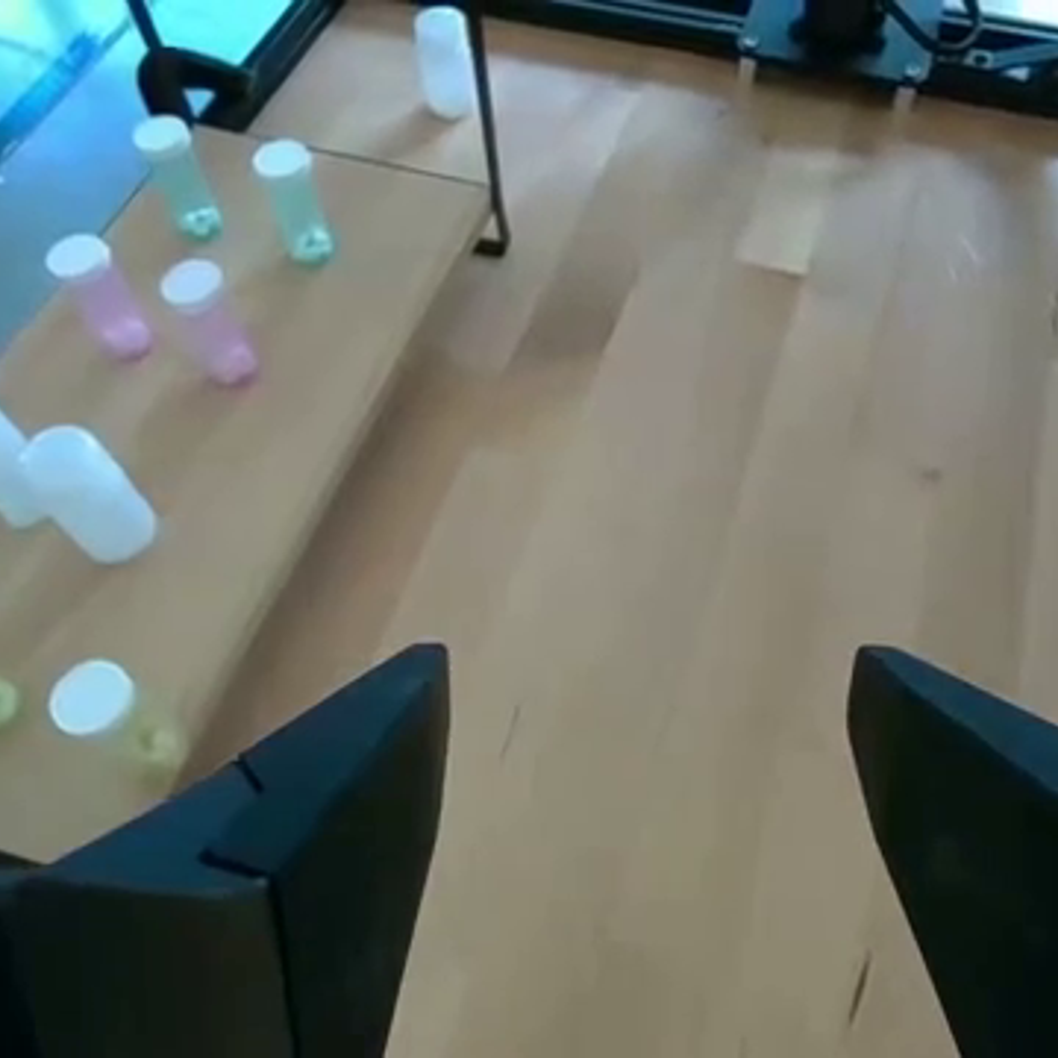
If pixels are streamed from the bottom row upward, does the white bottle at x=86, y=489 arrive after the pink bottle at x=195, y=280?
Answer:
No
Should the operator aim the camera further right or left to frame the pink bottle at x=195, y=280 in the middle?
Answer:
Left
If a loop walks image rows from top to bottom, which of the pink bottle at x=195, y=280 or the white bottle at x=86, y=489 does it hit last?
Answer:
The white bottle
